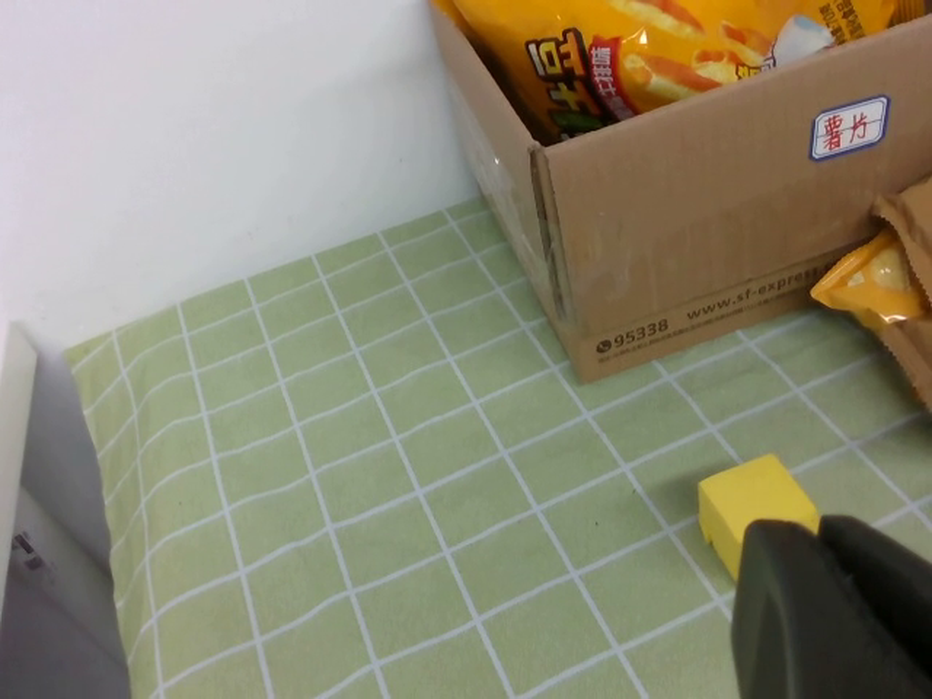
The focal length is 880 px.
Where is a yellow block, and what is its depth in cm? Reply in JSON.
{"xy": [759, 488], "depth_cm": 38.6}
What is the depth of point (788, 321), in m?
0.51
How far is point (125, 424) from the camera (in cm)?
58.3
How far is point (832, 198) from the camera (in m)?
0.45
